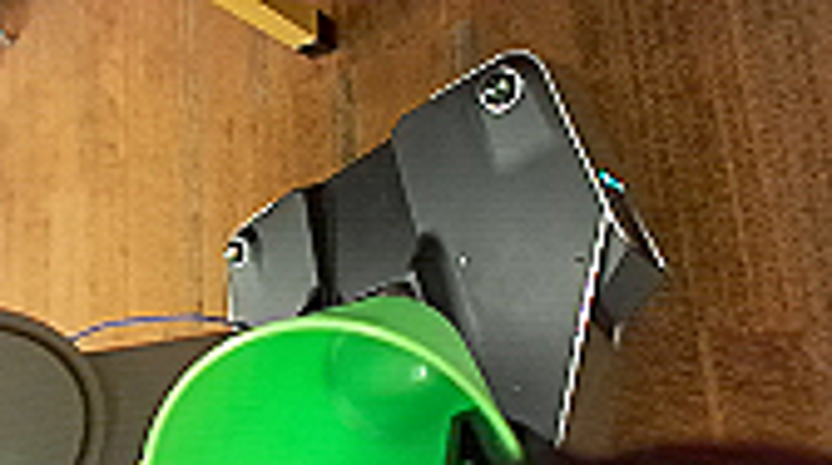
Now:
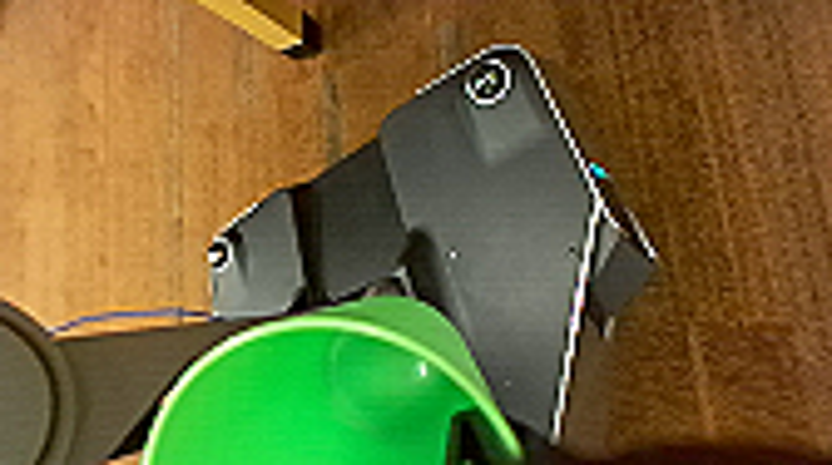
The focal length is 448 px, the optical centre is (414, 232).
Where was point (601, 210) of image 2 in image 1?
[611, 222]
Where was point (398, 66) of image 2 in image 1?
[413, 66]
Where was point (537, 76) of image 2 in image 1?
[547, 80]
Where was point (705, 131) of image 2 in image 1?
[722, 135]
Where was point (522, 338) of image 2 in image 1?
[529, 345]
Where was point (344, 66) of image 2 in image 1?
[358, 64]
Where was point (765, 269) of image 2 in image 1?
[779, 276]
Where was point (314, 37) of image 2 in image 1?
[329, 34]
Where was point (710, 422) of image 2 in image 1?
[719, 427]
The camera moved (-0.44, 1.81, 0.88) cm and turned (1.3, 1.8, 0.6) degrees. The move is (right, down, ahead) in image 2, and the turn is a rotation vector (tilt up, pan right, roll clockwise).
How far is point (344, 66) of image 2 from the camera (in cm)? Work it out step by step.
Same point in image 1: (358, 64)
Lens distortion: small
Without the rotation = (358, 64) rotated by (-1.3, -1.8, -0.6) degrees = (342, 75)
Shift in y = 75 - 66 = 9 px, too small to triangulate
Estimated depth ~ 102.4 cm
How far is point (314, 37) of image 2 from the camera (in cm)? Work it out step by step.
Same point in image 1: (329, 34)
Lens distortion: small
Without the rotation = (329, 34) rotated by (-1.3, -1.8, -0.6) degrees = (313, 46)
Shift in y = 46 - 37 = 9 px, too small to triangulate
Estimated depth ~ 107.8 cm
